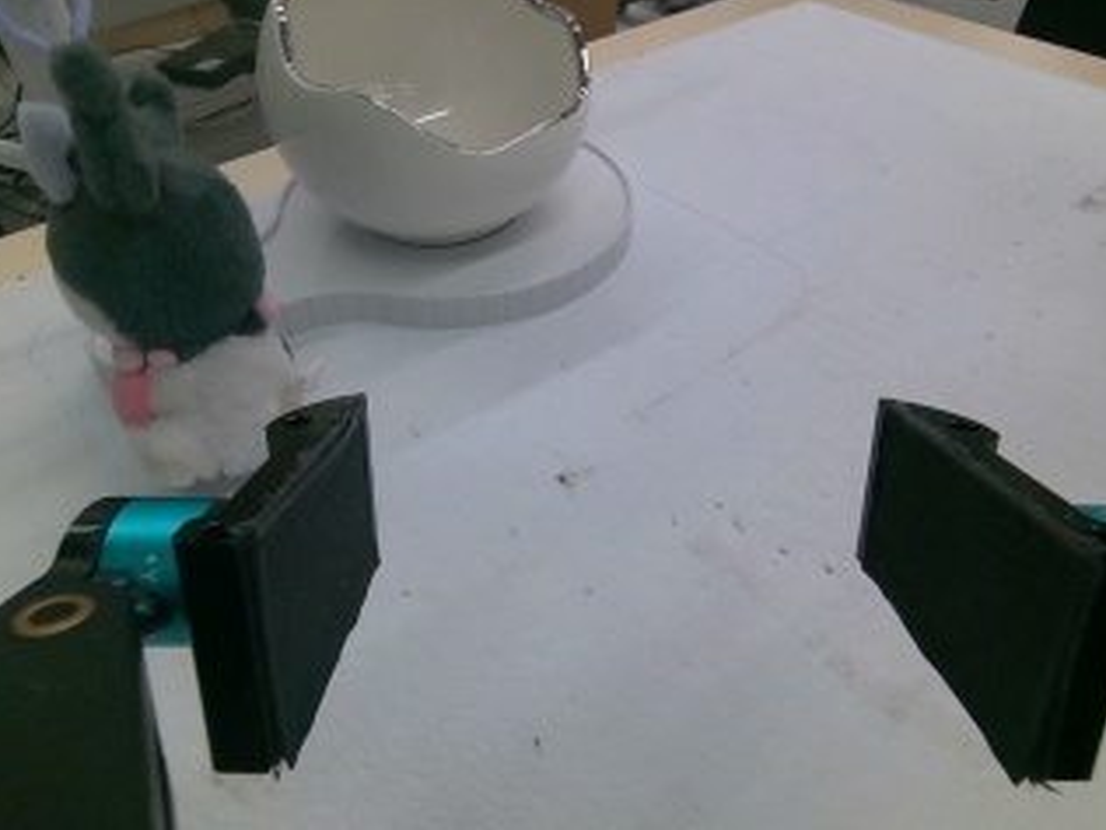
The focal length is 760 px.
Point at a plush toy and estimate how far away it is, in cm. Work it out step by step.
Location: (152, 232)
Edges: (65, 297), (251, 217)
Size in pixels = √((251 − 65)² + (297 − 217)²) = 202 px
Physical size ≈ 5.6 cm
Distance = focal length × physical size / size in pixels = 760 × 5.6 / 202 = 21.1 cm
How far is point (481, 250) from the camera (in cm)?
33.2
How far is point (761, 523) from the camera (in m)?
0.247
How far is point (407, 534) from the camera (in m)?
0.243
